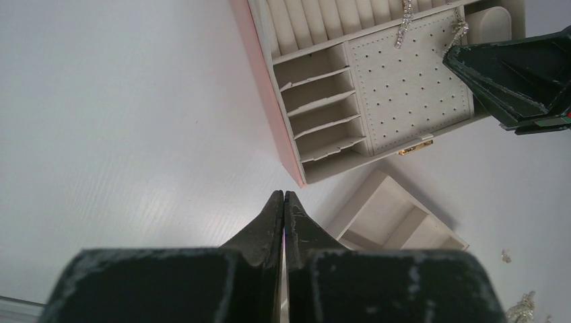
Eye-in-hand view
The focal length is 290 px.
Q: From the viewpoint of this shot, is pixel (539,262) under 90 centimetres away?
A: Yes.
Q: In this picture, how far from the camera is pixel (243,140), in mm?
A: The camera is 303 millimetres from pixel (243,140).
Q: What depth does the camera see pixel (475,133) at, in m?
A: About 0.367 metres.
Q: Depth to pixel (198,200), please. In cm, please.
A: It's roughly 30.9 centimetres from the lens.
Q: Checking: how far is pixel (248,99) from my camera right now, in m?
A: The depth is 0.294 metres.
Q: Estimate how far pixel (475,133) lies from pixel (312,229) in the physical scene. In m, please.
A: Estimated: 0.364 metres.
